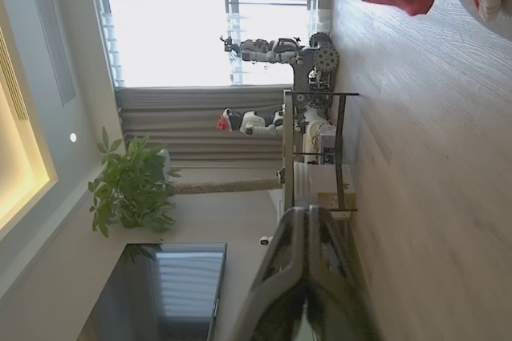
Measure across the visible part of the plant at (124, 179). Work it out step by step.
Actual span ≈ 71.2 cm
Edge pixels: (88, 182), (165, 177)
Span in the image = √((165 − 88)² + (182 − 177)²) = 77 px
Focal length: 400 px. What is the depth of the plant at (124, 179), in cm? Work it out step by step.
Distance from the camera = focal length × actual span / span in the image = 400 × 71.2 / 77 = 369.9 cm
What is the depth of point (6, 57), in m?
3.06
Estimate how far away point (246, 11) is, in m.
3.83
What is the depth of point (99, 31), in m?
3.81
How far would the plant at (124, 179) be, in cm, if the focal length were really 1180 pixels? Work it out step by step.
Distance from the camera = focal length × actual span / span in the image = 1180 × 71.2 / 77 = 1091.1 cm
